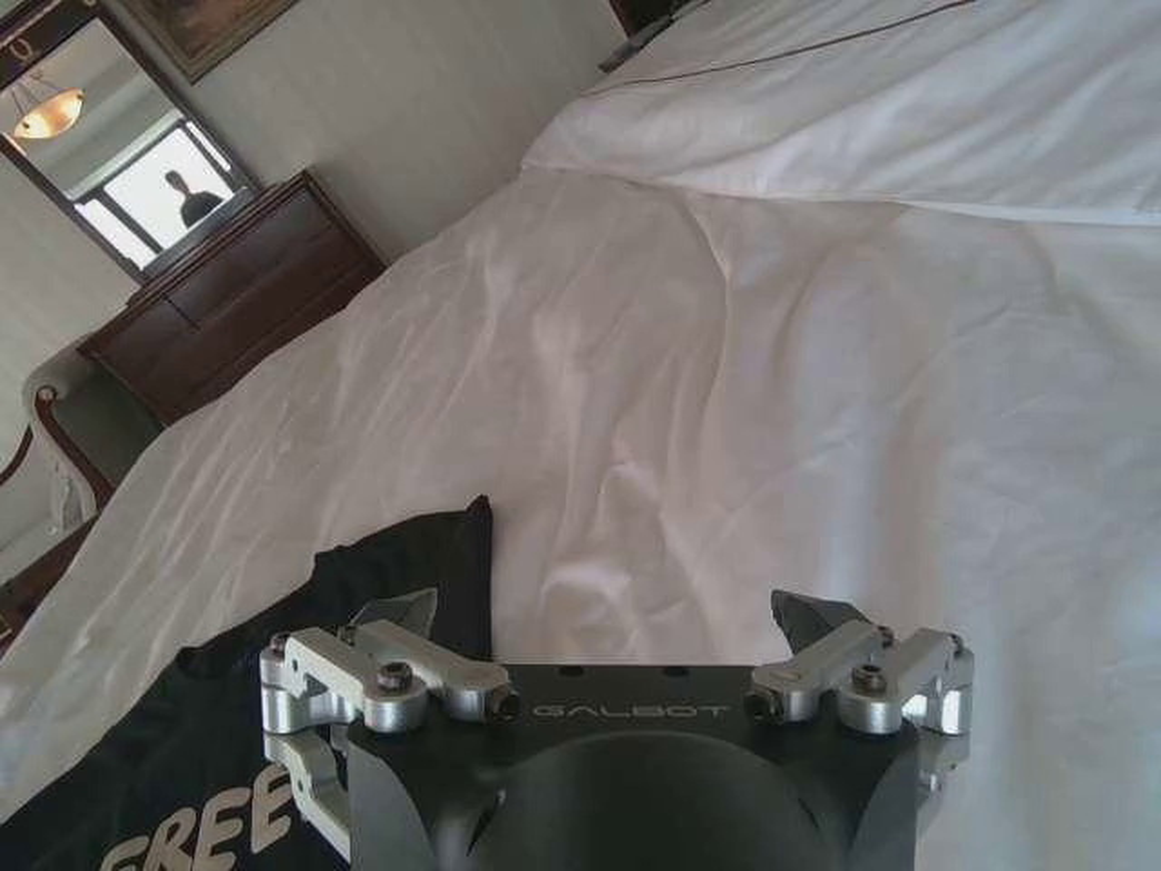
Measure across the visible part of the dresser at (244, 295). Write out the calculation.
Physical span ≈ 112.5 cm
Edges: (127, 388), (344, 217)
Span in pixels = √((344 - 127)² + (388 - 217)²) = 276 px
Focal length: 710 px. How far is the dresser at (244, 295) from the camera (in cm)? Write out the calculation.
Distance from the camera = focal length · physical span / span in pixels = 710 · 112.5 / 276 = 289.4 cm
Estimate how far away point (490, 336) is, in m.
0.831
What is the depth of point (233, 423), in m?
1.254
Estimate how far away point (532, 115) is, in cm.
337.4
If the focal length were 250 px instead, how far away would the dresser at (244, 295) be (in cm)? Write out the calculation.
Distance from the camera = focal length · physical span / span in pixels = 250 · 112.5 / 276 = 101.9 cm
